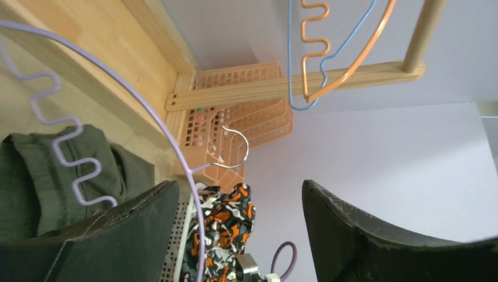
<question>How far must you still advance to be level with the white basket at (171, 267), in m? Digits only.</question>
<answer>0.072</answer>
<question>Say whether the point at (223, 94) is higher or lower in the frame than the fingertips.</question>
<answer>higher</answer>
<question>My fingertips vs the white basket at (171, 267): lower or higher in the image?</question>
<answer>higher</answer>
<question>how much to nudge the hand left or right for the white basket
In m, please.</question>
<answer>0.153 to the left</answer>
